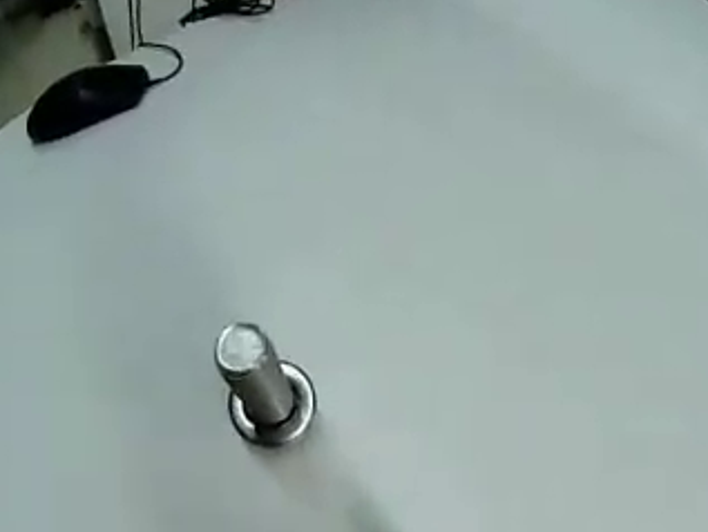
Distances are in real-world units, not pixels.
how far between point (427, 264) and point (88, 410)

around 0.195 m

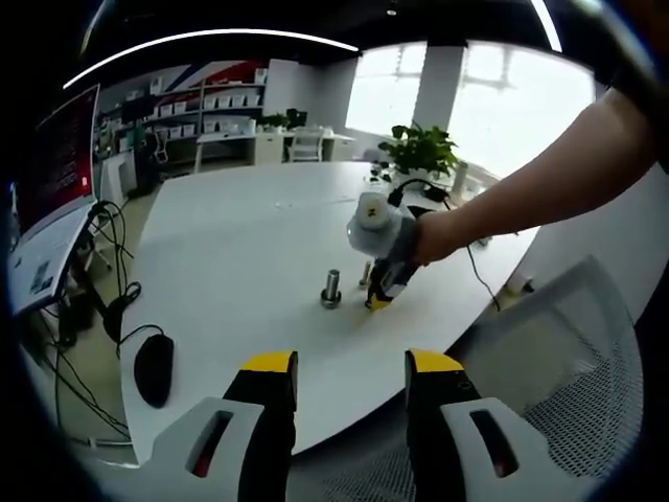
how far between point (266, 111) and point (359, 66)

around 2.711 m

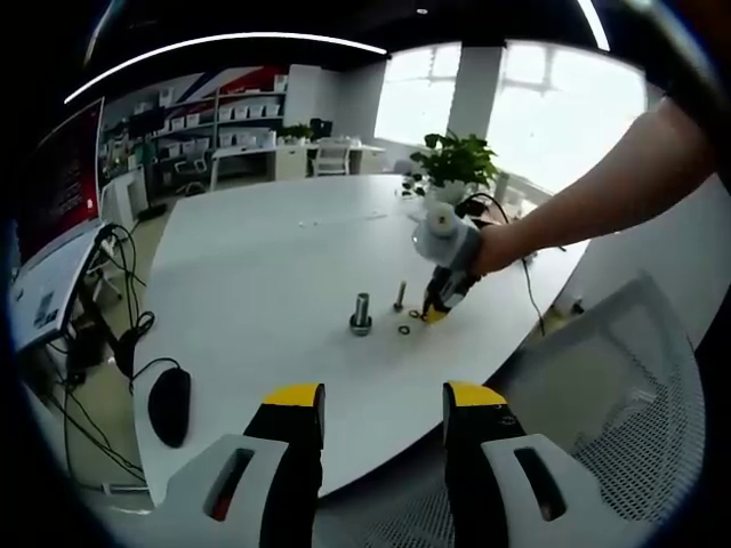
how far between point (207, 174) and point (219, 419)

around 5.327 m

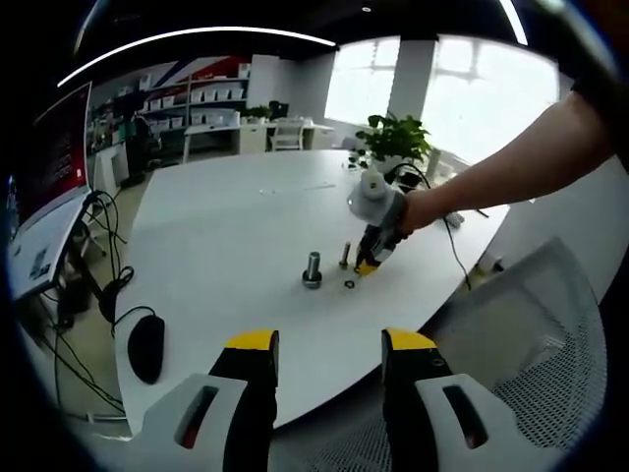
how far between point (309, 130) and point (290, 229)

around 3.176 m

